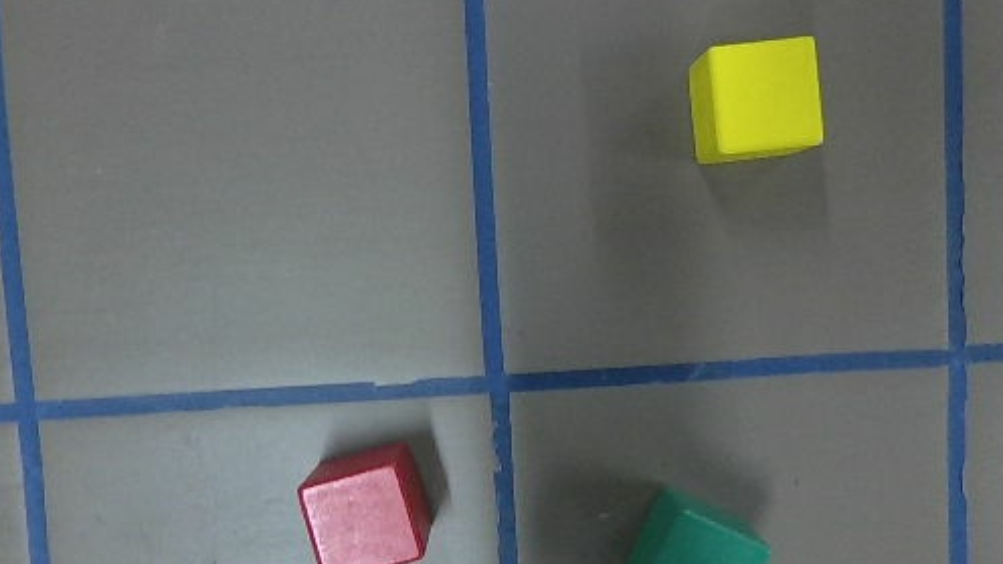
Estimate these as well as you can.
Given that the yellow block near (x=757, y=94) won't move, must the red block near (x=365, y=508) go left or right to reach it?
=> Right
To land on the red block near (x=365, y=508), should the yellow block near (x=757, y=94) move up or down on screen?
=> Down
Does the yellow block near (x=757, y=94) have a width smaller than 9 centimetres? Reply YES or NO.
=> YES
